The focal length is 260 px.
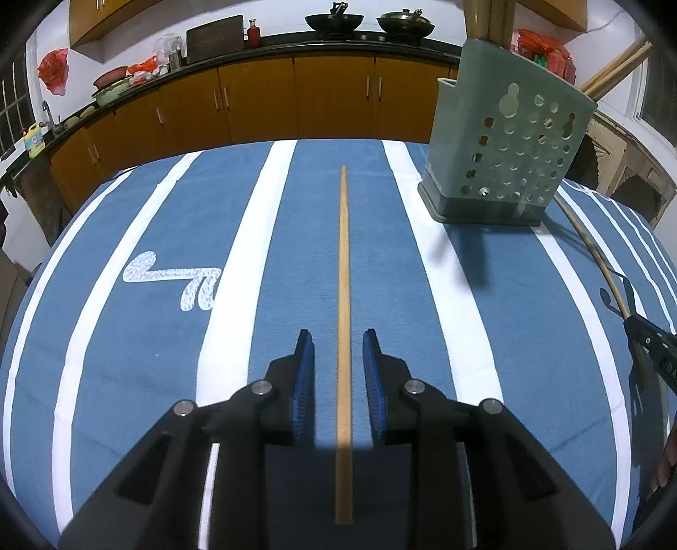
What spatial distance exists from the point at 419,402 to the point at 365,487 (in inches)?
2.20

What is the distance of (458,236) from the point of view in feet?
0.596

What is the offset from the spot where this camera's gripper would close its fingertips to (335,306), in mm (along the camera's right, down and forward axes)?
(-1, -18, 12)

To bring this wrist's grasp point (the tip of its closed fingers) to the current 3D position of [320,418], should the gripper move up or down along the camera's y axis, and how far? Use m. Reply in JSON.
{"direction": "down", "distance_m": 0.029}

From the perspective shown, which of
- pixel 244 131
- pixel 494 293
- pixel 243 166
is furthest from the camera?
pixel 244 131

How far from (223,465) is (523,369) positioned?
15.0cm

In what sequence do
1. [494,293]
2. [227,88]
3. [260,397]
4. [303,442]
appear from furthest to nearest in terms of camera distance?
[227,88]
[494,293]
[303,442]
[260,397]

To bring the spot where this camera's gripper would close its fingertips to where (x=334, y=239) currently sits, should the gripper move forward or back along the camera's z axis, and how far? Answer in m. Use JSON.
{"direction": "forward", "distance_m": 0.046}

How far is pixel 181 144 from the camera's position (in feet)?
3.770

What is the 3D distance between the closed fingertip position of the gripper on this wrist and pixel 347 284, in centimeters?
3.7

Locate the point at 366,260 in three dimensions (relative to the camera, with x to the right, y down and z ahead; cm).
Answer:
(1.8, -1.0, 16.4)

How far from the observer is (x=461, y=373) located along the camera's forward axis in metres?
0.116

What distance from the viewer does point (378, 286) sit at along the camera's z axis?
5.96 inches

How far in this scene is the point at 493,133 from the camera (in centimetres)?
12.9

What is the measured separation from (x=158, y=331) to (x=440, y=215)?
21.6 cm

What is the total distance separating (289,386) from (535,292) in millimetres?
174

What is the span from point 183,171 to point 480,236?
0.316m

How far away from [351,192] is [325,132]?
1187mm

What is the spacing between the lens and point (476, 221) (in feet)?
0.627

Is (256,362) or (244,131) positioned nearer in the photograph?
(256,362)

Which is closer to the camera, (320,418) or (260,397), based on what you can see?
(260,397)

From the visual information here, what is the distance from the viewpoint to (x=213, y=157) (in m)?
0.267

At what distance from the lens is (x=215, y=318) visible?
0.444 feet

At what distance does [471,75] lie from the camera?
10.3 cm

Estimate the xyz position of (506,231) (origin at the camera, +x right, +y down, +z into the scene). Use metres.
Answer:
(0.146, -0.038, 0.188)

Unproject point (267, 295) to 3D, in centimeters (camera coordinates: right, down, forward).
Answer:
(-4.1, 1.2, 14.6)

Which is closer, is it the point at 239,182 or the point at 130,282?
the point at 130,282
